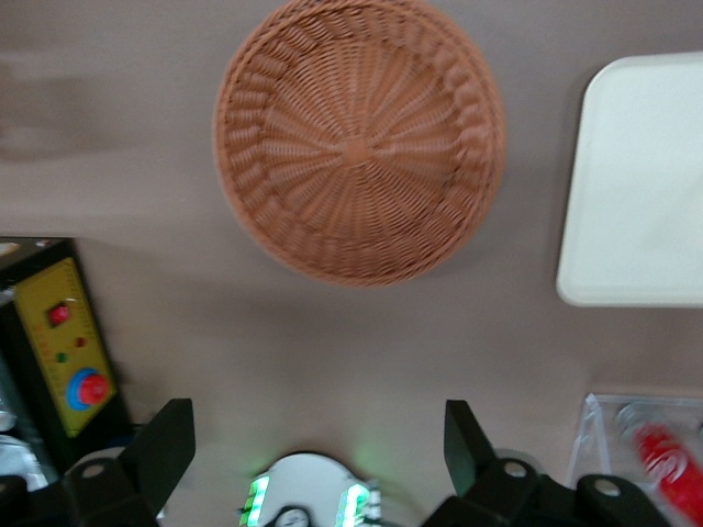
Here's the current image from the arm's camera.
As far as I can tell, the spot at 164,281 is 58.3 cm from the camera.
The z-distance from the camera to the spot at 410,58 is 42.1 cm.
A straight line from the spot at 7,189 to the spot at 53,104 would be 14.4 cm long.
Looking through the camera, the spot at 7,189 is about 55.4 cm away.
The spot at 53,104 lies at roughly 50.0 cm from the camera.
